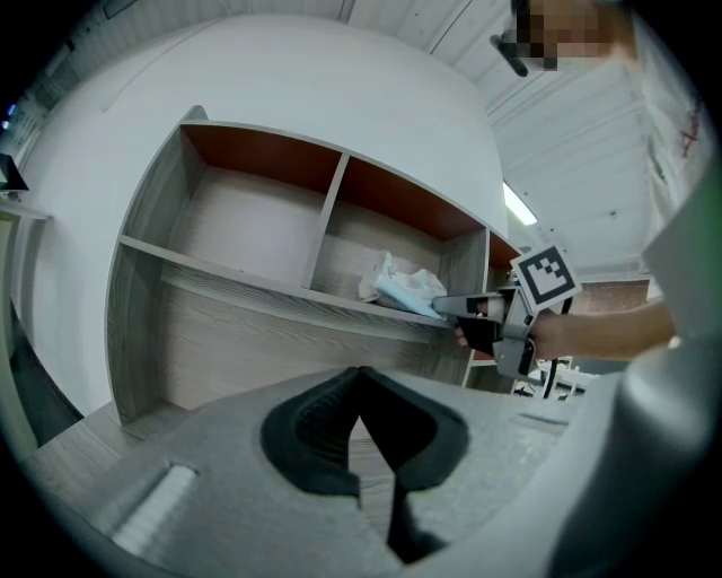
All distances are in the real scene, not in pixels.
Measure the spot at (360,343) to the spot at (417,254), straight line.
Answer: 9.7 inches
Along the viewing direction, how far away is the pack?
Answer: 9.4 inches
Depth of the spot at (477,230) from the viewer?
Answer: 12.4 inches
